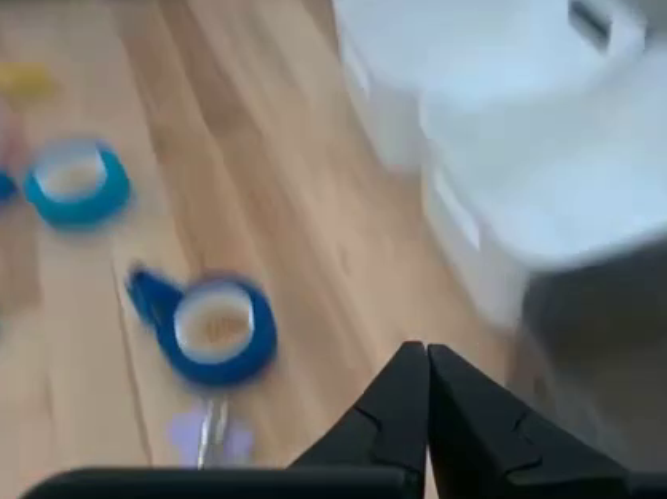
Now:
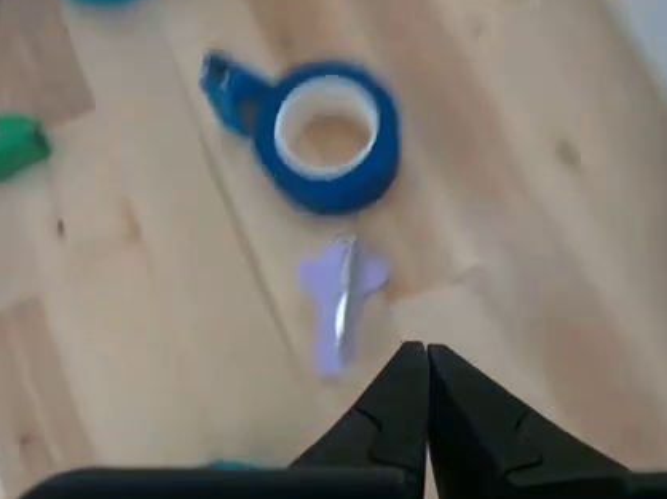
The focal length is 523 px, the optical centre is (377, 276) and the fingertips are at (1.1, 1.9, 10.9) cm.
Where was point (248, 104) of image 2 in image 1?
[158, 303]
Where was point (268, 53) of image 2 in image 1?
[188, 270]
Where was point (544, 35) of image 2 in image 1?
[392, 262]
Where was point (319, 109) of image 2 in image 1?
[215, 309]
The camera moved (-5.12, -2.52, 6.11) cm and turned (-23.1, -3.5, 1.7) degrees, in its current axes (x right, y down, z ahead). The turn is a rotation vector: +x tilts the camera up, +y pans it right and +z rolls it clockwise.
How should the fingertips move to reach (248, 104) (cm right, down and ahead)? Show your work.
In image 1: (158, 303)
Lens distortion: small
Without the rotation = (158, 303) rotated by (23.1, 3.5, -1.7) degrees = (181, 93)
Shift in x = 181 - 248 = -67 px
Pixels from centre = 181 - 377 = -196 px
Depth = (focal length * move right - pixels from centre * move ahead) / shift = (523 * (-5.12) - (-196) * 6.11) / (-67) = (-2677.76 - (-1197.56)) / (-67) = -1480.2 / (-67) = 22.1 cm
Right of the camera = (x - centre x) * depth / focal length = (248 - 377) * 22.1 / 523 = -5.5 cm
Down from the camera = (y - centre y) * depth / focal length = (104 - 276) * 22.1 / 523 = -7.3 cm
From the fingertips = (right, down, depth) - fingertips = (-5.5, -7.3, 22.1) - (1.1, 1.9, 10.9) = (-6.6, -9.2, 11.2) cm
If I closed now, would that point be between the fingertips? no
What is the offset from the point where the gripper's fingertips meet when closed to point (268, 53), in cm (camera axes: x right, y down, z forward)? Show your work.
In image 1: (188, 270)
Lens distortion: small
Without the rotation = (188, 270) rotated by (23.1, 3.5, -1.7) degrees = (205, 54)
Shift in x = 205 - 268 = -63 px
Pixels from centre = 205 - 377 = -172 px
Depth = (focal length * move right - pixels from centre * move ahead) / shift = (523 * (-5.12) - (-172) * 6.11) / (-63) = (-2677.76 - (-1050.92)) / (-63) = -1626.84 / (-63) = 25.8 cm
Right of the camera = (x - centre x) * depth / focal length = (268 - 377) * 25.8 / 523 = -5.4 cm
Down from the camera = (y - centre y) * depth / focal length = (53 - 276) * 25.8 / 523 = -11.0 cm
From the fingertips = (right, down, depth) - fingertips = (-5.4, -11.0, 25.8) - (1.1, 1.9, 10.9) = (-6.5, -12.9, 14.9) cm
If I closed now, would that point be between the fingertips? no
